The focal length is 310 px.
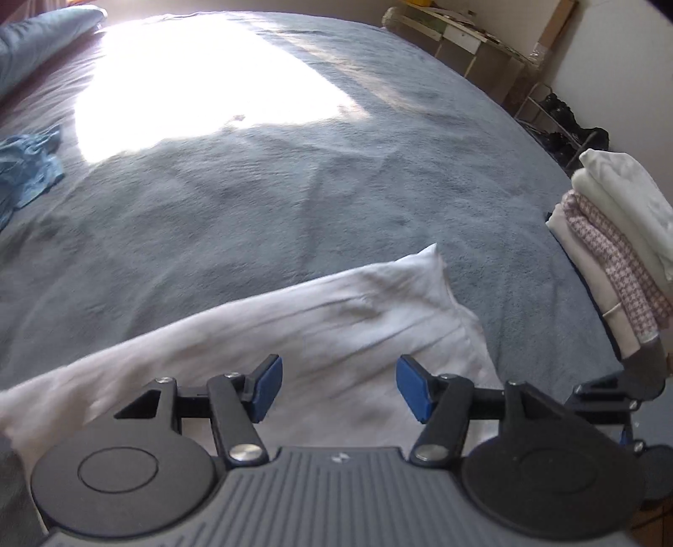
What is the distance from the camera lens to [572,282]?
0.40 metres

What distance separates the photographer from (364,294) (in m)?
0.24

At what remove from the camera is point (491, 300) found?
0.32 m

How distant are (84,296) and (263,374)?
221 millimetres

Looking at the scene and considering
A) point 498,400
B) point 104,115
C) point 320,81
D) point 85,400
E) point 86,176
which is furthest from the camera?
point 320,81

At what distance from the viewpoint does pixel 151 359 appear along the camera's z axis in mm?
180

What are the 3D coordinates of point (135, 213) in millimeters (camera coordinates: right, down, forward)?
(-211, -80, 269)

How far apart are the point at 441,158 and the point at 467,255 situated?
20.5 centimetres

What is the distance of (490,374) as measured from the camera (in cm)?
23.4

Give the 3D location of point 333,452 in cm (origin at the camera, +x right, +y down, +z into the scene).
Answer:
(-0.1, 3.5, 6.1)

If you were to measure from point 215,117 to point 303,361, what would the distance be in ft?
1.24

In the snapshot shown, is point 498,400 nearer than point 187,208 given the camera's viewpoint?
Yes

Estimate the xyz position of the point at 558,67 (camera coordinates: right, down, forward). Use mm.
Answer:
(1180, -1196, 1037)

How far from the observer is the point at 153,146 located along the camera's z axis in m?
0.32

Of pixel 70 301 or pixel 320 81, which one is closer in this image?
pixel 70 301

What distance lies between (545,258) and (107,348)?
539 mm

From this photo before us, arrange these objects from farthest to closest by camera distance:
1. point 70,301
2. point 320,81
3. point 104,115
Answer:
1. point 320,81
2. point 104,115
3. point 70,301

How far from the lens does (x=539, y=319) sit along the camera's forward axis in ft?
1.09

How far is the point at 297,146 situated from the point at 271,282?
8.34 inches

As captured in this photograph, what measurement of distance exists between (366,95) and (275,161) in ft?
1.00

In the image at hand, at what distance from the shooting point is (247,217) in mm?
299

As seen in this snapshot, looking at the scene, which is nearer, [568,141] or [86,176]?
[86,176]

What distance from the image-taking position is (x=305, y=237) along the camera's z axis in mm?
302
